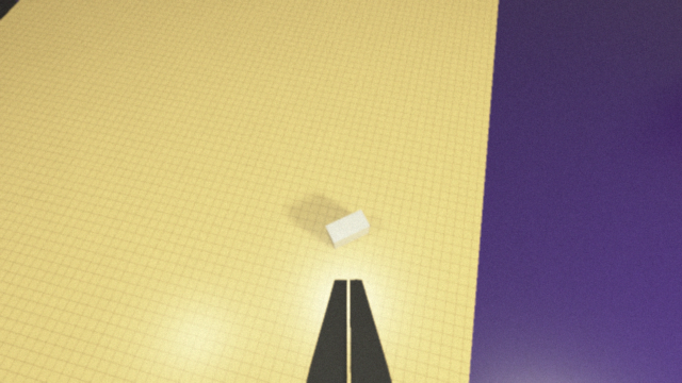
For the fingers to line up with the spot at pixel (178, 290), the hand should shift 18.9 centimeters left.
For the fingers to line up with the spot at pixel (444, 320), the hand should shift 10.6 centimeters right.
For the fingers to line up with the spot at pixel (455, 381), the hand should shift 11.0 centimeters right.
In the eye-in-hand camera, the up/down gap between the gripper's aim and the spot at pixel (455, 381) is 20.4 centimeters down.
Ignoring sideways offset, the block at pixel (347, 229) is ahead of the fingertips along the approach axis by 20.8 centimeters.
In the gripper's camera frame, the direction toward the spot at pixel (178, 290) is down.
